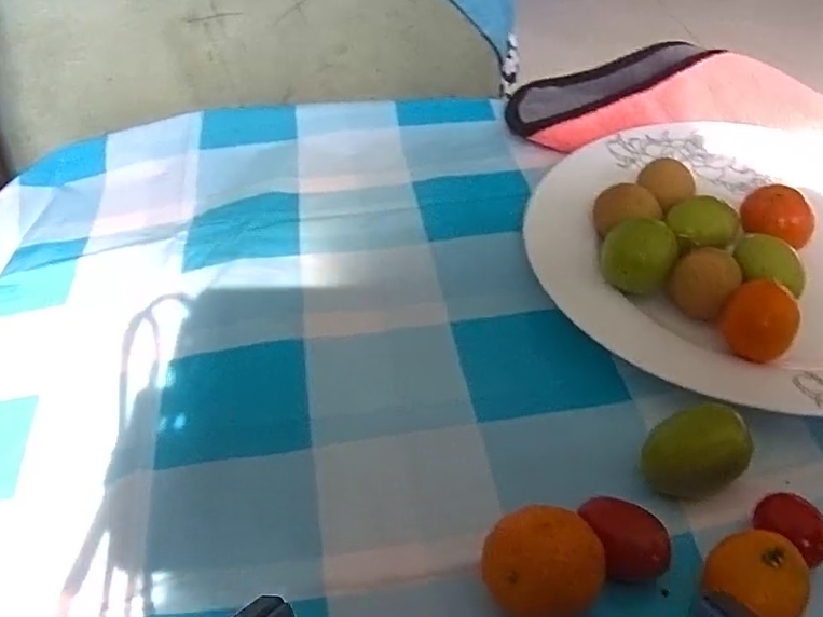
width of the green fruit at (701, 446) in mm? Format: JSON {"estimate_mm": 36}
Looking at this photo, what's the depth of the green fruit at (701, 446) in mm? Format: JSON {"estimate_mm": 240}
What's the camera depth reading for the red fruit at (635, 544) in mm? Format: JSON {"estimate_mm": 223}
